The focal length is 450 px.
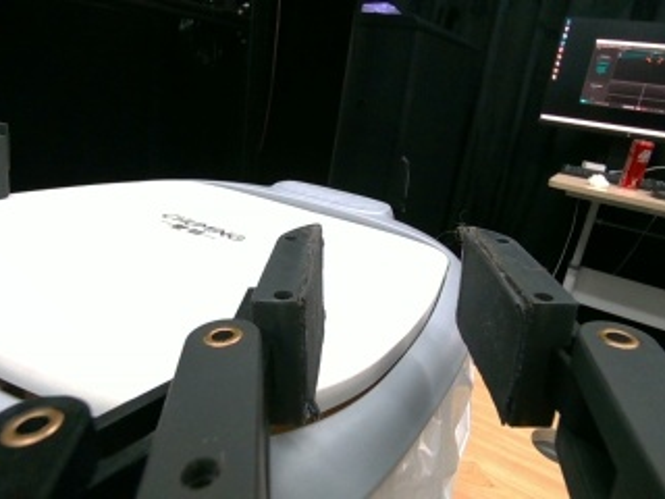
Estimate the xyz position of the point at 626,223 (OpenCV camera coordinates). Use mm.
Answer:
(1073, -95, 1587)

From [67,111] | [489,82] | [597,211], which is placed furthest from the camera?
[489,82]

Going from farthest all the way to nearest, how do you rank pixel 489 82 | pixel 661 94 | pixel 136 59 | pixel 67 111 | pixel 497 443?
pixel 489 82, pixel 661 94, pixel 136 59, pixel 67 111, pixel 497 443

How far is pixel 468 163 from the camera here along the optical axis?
204.5 centimetres

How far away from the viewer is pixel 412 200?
174.4 centimetres

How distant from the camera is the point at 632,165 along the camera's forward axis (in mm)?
1280

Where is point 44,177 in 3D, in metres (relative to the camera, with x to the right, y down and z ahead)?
(-0.646, -0.162, 1.043)

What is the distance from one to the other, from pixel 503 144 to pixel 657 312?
89.8cm

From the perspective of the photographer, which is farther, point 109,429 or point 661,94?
point 661,94

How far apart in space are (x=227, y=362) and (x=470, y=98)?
2072 mm

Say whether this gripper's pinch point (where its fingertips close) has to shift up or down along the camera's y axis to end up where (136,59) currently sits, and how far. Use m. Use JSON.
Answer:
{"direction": "up", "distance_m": 0.480}

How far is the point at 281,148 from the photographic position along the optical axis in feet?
5.060

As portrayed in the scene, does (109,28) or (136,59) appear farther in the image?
(136,59)

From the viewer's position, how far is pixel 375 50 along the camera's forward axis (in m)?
1.472

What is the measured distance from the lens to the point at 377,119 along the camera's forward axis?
4.988 ft

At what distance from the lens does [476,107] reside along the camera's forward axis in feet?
6.472

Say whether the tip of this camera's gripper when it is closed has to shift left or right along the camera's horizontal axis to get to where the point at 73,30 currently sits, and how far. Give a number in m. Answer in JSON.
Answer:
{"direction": "left", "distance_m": 0.572}

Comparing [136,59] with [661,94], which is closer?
[136,59]

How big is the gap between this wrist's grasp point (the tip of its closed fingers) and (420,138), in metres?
1.605

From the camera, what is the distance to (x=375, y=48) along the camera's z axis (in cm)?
147.0

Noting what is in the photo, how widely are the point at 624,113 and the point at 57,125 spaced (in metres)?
1.693

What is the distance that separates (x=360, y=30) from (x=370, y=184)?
1.659ft

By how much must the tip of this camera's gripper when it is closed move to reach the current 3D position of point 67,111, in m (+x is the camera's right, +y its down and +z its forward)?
(-0.610, -0.318, 0.930)

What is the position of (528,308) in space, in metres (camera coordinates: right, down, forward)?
(0.033, 0.010, 0.074)

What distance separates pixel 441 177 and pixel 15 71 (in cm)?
147.5

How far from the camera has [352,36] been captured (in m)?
1.417

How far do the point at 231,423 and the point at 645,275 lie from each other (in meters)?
1.968
